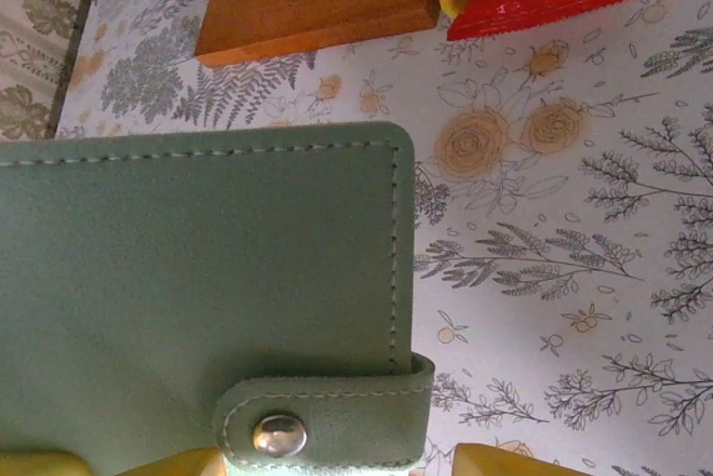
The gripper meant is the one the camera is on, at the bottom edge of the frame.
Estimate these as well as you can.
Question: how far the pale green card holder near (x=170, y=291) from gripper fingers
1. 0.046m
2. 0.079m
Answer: 1.

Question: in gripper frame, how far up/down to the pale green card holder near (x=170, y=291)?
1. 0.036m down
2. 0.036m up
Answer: 2.

